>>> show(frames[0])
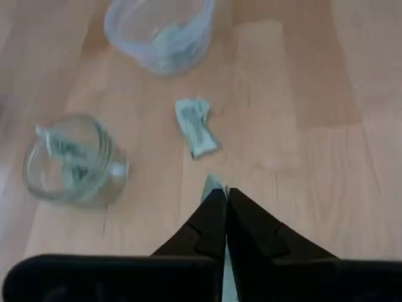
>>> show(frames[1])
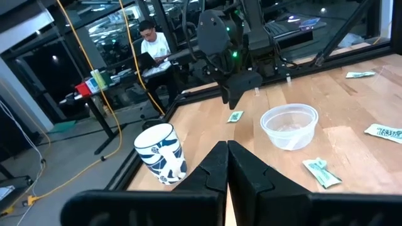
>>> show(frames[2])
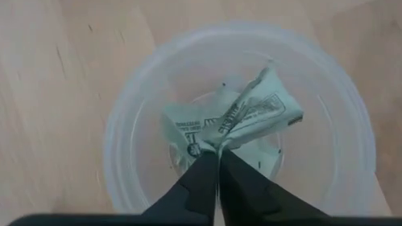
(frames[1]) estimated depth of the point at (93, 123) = 3.875 m.
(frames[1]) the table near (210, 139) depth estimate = 0.513 m.
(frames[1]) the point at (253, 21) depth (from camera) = 0.597 m.
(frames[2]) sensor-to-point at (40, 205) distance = 0.153 m.
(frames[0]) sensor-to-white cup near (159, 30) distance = 0.296 m.
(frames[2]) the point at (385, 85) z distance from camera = 0.161 m.
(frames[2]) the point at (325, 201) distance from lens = 0.155 m.
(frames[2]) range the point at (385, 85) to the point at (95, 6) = 0.185 m.
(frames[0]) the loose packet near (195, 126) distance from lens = 0.235 m.
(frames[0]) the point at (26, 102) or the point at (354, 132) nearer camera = The point at (354, 132).
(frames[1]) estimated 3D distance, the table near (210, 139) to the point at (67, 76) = 4.031 m.
